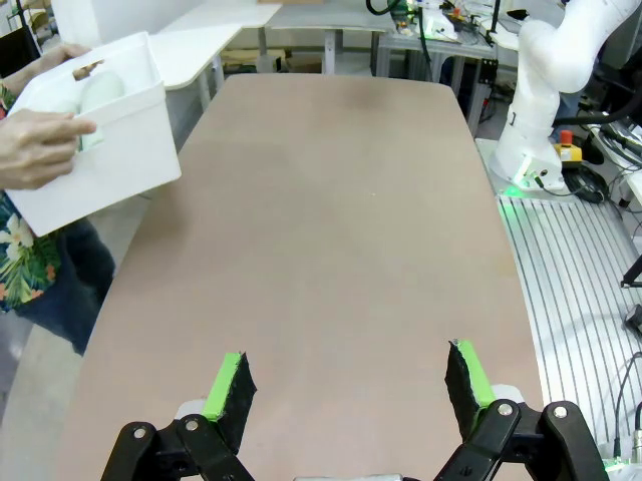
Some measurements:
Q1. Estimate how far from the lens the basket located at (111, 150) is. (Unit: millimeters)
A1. Approx. 359 millimeters.

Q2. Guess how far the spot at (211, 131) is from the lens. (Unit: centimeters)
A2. Approx. 72.6 centimeters.

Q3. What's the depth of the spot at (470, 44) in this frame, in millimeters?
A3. Approx. 1576 millimeters.

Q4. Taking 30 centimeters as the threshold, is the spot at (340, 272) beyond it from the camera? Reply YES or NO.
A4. YES.

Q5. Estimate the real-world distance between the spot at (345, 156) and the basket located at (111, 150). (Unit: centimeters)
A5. Approx. 42.6 centimeters.

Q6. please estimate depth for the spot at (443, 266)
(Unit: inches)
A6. Approx. 20.0 inches.

